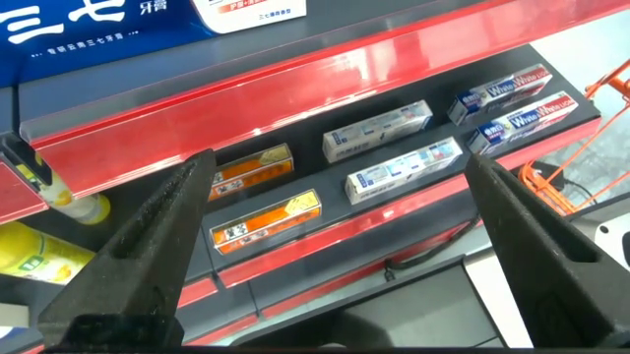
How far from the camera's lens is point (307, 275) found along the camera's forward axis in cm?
91.1

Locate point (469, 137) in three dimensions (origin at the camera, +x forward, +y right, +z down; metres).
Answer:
(0.650, 0.311, -0.090)

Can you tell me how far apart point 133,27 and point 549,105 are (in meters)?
0.76

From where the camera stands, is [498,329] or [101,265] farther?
[498,329]

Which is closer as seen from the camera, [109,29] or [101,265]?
[101,265]

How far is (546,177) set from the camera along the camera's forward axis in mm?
1088

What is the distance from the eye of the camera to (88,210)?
54.0 cm

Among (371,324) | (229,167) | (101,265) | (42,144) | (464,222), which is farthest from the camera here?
(464,222)

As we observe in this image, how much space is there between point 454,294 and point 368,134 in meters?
0.39

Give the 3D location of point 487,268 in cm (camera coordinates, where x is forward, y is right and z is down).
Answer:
(28.9, 15.5, 7.9)

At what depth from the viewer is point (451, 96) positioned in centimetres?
69.5

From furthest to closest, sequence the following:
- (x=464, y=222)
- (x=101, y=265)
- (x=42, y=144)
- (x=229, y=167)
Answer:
(x=464, y=222), (x=229, y=167), (x=42, y=144), (x=101, y=265)

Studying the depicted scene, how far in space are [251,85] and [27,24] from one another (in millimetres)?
113

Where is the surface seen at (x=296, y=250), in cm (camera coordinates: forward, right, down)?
(58.1, -3.5, 12.5)

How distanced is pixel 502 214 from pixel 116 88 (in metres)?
0.20

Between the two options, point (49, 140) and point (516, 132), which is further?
point (516, 132)

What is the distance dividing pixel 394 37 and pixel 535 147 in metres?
0.61

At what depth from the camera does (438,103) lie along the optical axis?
689 mm

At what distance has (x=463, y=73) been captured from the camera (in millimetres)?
720

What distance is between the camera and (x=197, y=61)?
0.620 ft

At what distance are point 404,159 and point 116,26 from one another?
1.618 feet

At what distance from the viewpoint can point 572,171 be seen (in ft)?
4.08

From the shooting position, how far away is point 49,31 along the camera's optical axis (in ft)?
0.54
